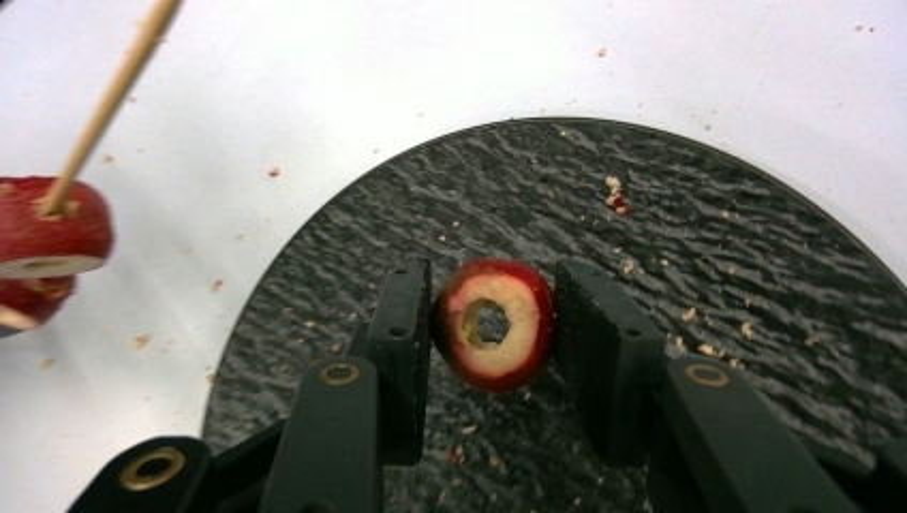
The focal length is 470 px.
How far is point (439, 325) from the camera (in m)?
0.104
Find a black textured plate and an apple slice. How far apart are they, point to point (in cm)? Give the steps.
Black textured plate: pixel (726, 249), depth: about 13.3 cm
Apple slice: pixel (495, 366), depth: about 9.7 cm
Difference across the image: about 7.4 cm
Depth difference = 13.3 - 9.7 = 3.6 cm
Straight-line distance = sqrt(difference across the image^2 + depth difference^2) = sqrt(7.4^2 + 3.6^2) = 8.2 cm
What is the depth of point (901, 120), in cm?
14.5
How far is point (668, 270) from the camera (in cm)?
13.8
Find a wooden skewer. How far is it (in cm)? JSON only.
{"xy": [65, 184], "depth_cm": 10.7}
